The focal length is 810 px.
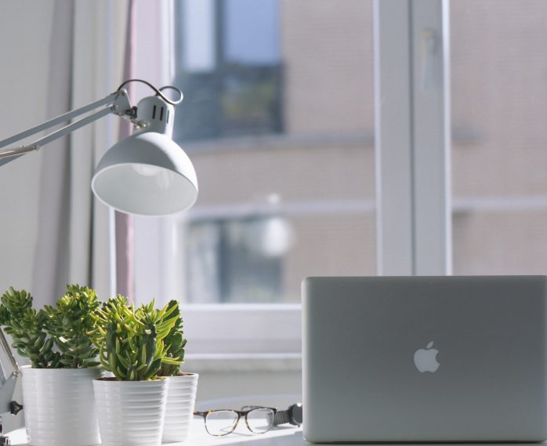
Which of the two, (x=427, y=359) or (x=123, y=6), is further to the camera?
(x=123, y=6)

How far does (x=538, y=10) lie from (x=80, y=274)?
56.6 inches

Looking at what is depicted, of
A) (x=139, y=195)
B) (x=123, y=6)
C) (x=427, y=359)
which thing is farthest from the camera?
(x=123, y=6)

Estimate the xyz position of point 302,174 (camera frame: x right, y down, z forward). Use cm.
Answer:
(8, -14, 229)

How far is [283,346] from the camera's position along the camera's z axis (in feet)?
7.35

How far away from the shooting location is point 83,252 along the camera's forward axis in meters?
2.08

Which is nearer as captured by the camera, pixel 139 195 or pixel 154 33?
pixel 139 195

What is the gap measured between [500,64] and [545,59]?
0.13 m

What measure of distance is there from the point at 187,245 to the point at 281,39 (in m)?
0.64

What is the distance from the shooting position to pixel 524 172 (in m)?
2.23

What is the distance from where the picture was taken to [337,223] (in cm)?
227

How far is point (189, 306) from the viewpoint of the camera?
2.30 meters

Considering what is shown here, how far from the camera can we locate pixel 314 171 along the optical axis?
2291 mm

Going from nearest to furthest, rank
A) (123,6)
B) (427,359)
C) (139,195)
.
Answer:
(427,359) < (139,195) < (123,6)

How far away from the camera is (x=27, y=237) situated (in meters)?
2.23

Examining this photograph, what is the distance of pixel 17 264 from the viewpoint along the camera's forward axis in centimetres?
222

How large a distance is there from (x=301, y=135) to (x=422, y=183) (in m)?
0.37

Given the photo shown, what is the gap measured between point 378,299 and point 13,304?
21.4 inches

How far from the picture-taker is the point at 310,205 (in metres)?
2.28

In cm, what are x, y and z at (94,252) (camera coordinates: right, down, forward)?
(-45, 7, 208)

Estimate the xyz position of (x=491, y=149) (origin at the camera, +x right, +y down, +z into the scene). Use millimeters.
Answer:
(610, -206, 2246)

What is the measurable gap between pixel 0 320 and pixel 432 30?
1467 mm
